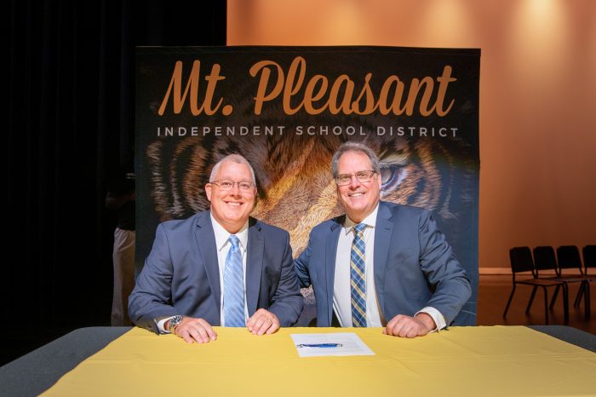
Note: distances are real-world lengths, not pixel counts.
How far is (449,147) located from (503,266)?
6.60m

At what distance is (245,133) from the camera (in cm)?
260

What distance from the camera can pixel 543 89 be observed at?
8.23 m

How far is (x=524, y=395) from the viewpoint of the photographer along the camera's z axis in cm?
120

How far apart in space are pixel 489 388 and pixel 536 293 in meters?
6.86

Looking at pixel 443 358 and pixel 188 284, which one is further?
pixel 188 284

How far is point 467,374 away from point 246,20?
7518mm

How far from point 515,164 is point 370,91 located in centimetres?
658

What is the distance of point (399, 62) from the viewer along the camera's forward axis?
8.53 ft

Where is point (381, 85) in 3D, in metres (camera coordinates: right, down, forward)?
(0.44, -0.60, 2.60)

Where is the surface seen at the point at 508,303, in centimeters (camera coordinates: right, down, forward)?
(244, 122, 563)

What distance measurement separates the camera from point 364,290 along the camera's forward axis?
246 cm

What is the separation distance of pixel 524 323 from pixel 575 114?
462 centimetres

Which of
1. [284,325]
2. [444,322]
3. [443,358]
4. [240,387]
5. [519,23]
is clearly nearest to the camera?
[240,387]

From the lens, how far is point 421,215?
8.18 ft

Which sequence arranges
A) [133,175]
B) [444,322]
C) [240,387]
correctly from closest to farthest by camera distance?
[240,387]
[444,322]
[133,175]

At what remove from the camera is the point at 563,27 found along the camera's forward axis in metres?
8.27

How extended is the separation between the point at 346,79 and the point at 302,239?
2.91 ft

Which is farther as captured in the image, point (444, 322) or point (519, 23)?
point (519, 23)

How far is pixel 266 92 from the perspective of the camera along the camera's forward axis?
260 cm

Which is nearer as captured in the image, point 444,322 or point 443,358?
point 443,358

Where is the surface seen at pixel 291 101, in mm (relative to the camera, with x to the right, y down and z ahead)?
(-34, -519, 2611)

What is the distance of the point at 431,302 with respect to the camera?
2.17 metres
